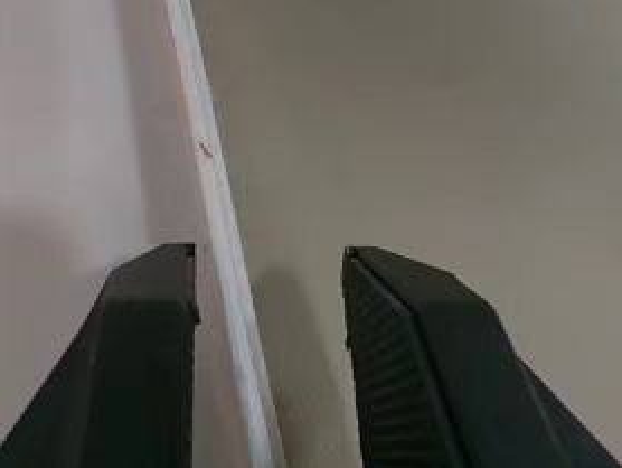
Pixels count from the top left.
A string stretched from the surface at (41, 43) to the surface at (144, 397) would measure nine centimetres.
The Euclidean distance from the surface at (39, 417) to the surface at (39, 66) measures eight centimetres.
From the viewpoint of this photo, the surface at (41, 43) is fourteen centimetres away.
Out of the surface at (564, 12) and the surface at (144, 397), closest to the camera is the surface at (144, 397).
